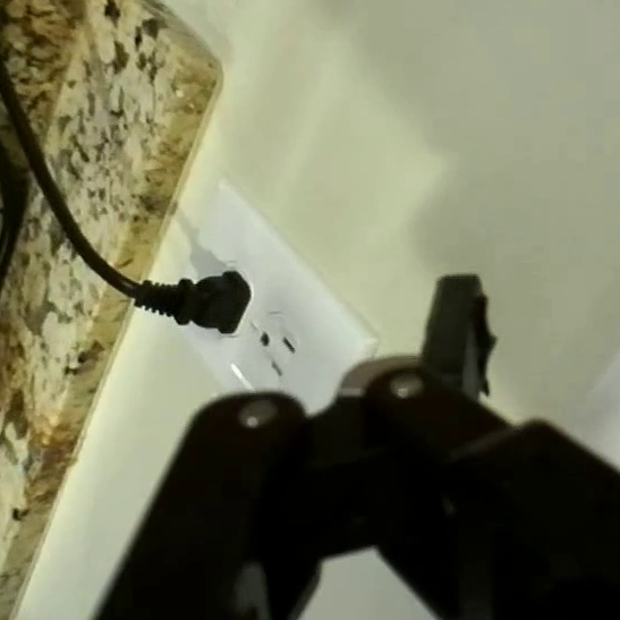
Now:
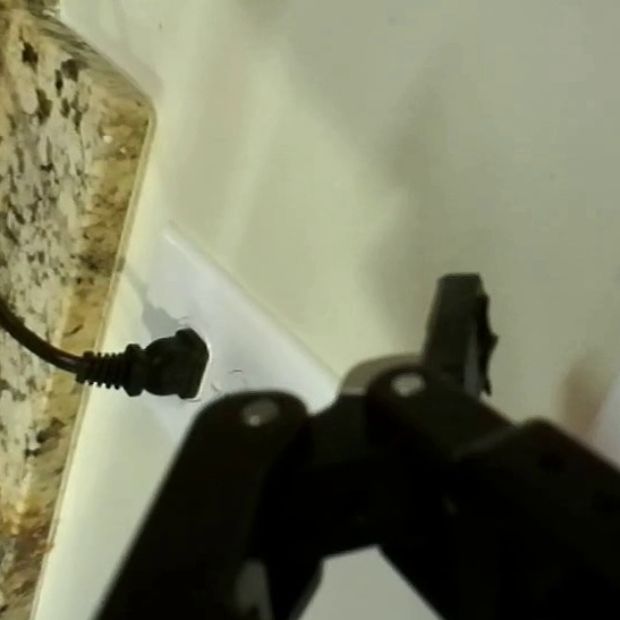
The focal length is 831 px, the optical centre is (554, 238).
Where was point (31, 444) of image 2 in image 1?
[71, 363]
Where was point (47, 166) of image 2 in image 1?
[117, 111]
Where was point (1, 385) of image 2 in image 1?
[48, 307]
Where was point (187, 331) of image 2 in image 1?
[233, 273]
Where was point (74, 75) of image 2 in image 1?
[154, 33]
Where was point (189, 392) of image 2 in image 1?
[229, 328]
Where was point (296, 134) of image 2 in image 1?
[354, 108]
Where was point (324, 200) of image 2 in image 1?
[374, 168]
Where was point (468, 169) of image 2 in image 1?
[508, 154]
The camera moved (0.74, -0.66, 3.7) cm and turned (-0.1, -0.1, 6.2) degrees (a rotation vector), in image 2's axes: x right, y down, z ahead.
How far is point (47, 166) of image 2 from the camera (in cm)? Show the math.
Same point in image 1: (117, 111)
Lens distortion: small
With the camera's turn undone = (117, 111) rotated by (0.1, 0.1, -6.2) degrees = (108, 157)
Disparity in x = 108 − 47 = 61 px
Pixels from centre = 108 − 554 = -446 px
Depth = (focal length × move right − pixels from centre × move ahead) / disparity = (831 × 0.74 − (-446) × 3.7) / 61 = (614.94 − (-1650.2)) / 61 = 2265.14 / 61 = 37.1 cm
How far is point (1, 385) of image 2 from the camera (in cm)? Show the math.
Same point in image 1: (48, 307)
Lens distortion: small
With the camera's turn undone = (48, 307) rotated by (0.1, 0.1, -6.2) degrees = (60, 360)
Disparity in x = 60 − 1 = 59 px
Pixels from centre = 60 − 554 = -494 px
Depth = (focal length × move right − pixels from centre × move ahead) / disparity = (831 × 0.74 − (-494) × 3.7) / 59 = (614.94 − (-1827.8)) / 59 = 2442.74 / 59 = 41.4 cm
